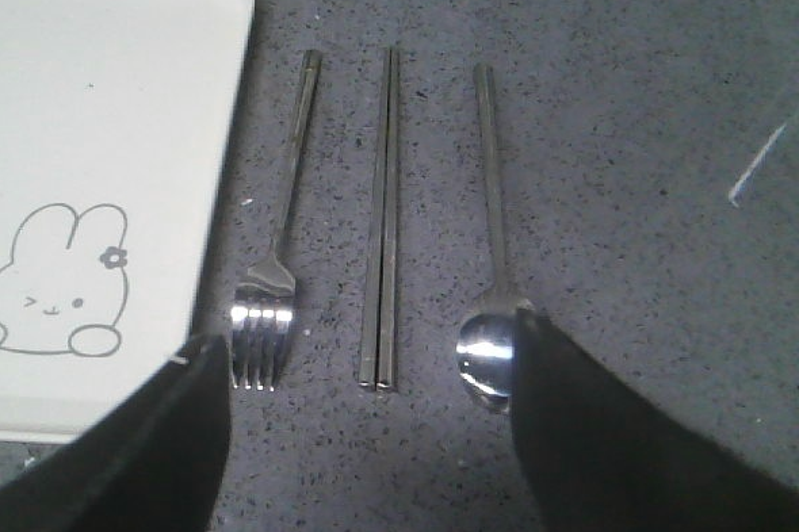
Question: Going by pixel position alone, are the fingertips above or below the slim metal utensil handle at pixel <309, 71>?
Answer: Below.

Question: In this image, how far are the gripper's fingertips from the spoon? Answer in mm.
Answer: 164 mm.

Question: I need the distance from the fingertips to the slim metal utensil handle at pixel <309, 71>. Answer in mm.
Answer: 258 mm.

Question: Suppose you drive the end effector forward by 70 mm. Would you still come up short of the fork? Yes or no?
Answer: Yes.

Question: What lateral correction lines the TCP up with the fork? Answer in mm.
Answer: 45 mm left.

